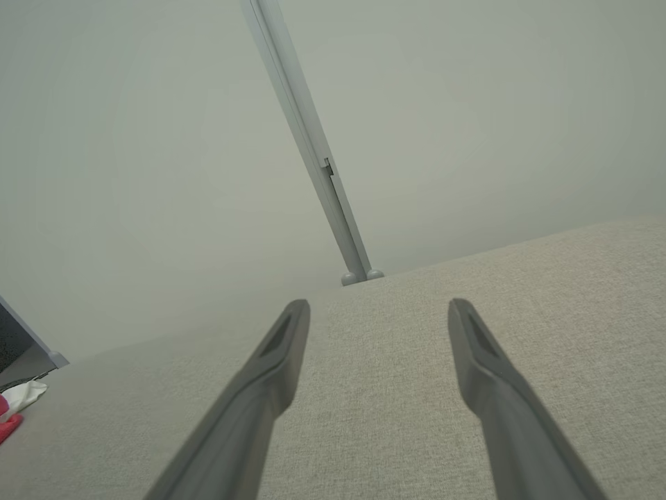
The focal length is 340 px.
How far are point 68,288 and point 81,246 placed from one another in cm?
15.7

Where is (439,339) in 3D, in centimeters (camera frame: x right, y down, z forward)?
(9.7, 8.2, 30.0)

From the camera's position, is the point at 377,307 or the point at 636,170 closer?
the point at 377,307

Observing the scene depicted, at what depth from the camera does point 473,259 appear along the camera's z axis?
0.43m

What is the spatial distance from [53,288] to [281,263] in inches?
25.42

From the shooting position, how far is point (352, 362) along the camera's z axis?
31.5 cm

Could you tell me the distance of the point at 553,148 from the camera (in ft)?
1.99

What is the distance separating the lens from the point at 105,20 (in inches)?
26.68

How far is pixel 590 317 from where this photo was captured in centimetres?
26.0

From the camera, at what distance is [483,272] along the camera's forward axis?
0.39m

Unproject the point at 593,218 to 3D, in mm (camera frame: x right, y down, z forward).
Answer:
(525, -66, 642)

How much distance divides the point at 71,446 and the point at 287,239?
525 millimetres

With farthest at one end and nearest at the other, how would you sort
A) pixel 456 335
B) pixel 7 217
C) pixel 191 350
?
pixel 7 217, pixel 191 350, pixel 456 335

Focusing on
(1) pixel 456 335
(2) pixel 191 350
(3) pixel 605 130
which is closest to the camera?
(1) pixel 456 335

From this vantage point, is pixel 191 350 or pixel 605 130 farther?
pixel 605 130

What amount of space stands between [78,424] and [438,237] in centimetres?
65.1

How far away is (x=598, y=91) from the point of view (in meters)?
0.56

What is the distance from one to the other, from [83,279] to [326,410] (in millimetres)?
936

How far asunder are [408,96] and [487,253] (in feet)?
1.13

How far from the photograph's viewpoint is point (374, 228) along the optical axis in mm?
745

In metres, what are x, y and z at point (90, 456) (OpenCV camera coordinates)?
(-0.237, 0.202, 0.338)

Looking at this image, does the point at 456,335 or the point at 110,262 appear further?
the point at 110,262

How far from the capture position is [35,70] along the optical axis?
740 millimetres
